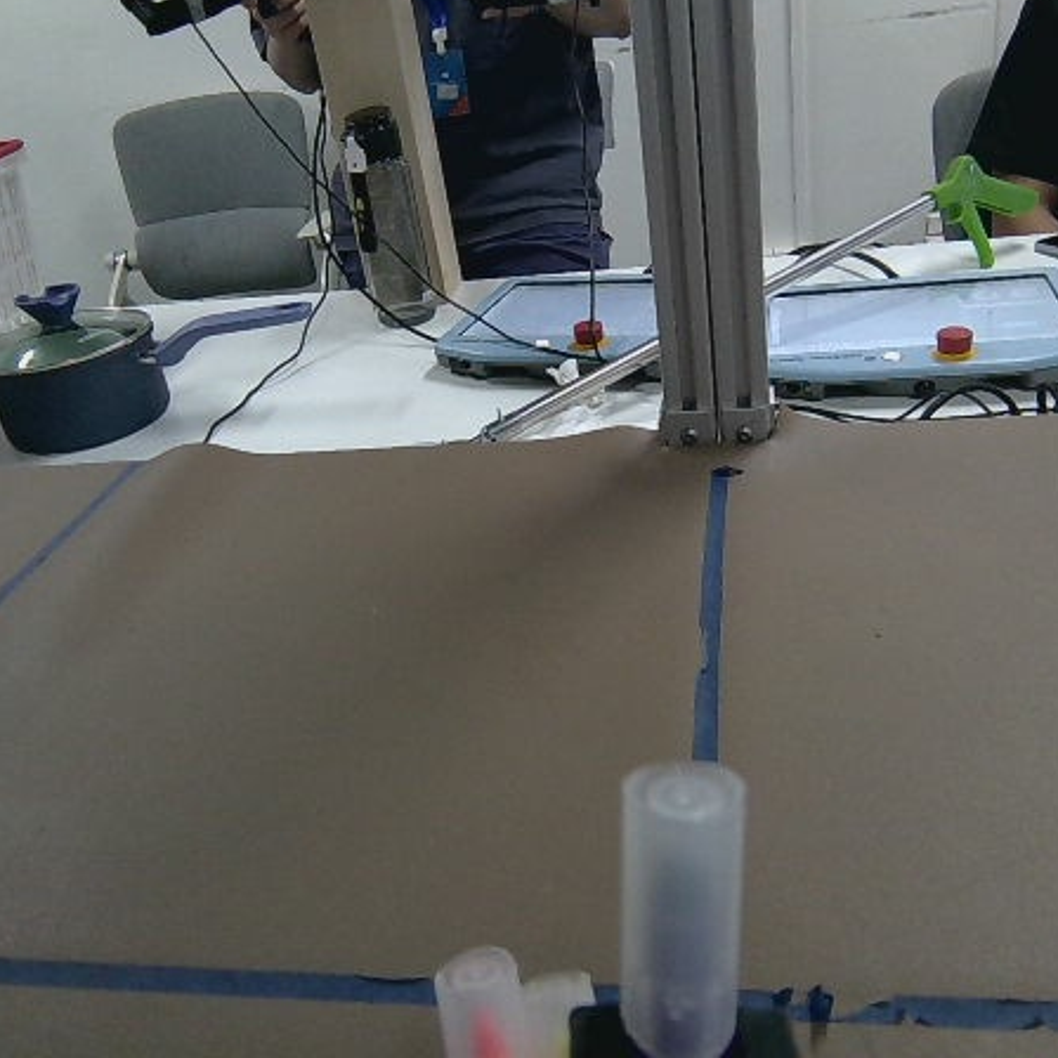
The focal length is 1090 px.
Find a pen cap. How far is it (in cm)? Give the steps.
Position in the image: (683, 808)
Endpoints: (624, 909), (740, 911)
Span in pixels = √((740 − 624)² + (911 − 909)²) = 116 px
Physical span ≈ 1.4 cm
Distance = focal length × physical span ÷ span in pixels = 1090 × 1.4 ÷ 116 = 13.2 cm
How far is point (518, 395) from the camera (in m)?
1.035
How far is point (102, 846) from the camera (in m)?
0.426
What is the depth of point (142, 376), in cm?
107.1
